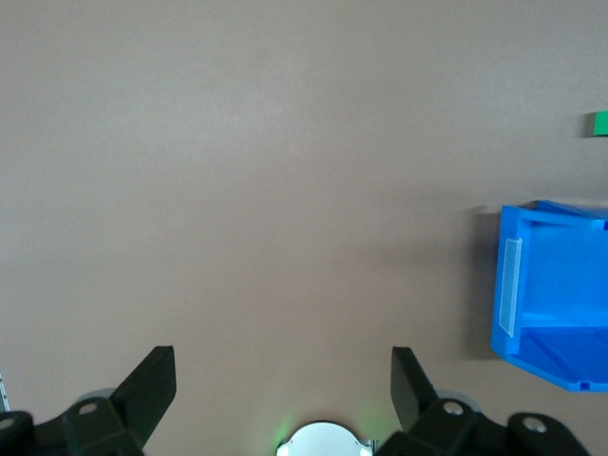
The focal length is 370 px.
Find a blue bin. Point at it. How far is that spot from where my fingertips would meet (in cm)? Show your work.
Where the fingertips would meet: at (283, 371), depth ~ 16.4 cm
Blue bin: at (549, 323), depth ~ 62.7 cm
Forward = object depth - fingertip depth = 62.7 - 16.4 = 46.3 cm
Right of the fingertips ~ 42.8 cm
Down from the fingertips ~ 9.5 cm
Straight-line distance = sqrt(forward**2 + right**2 + down**2) = sqrt(46.3**2 + 42.8**2 + 9.5**2) = 63.8 cm
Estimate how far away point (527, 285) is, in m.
0.616
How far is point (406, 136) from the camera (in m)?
0.584
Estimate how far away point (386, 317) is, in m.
0.650
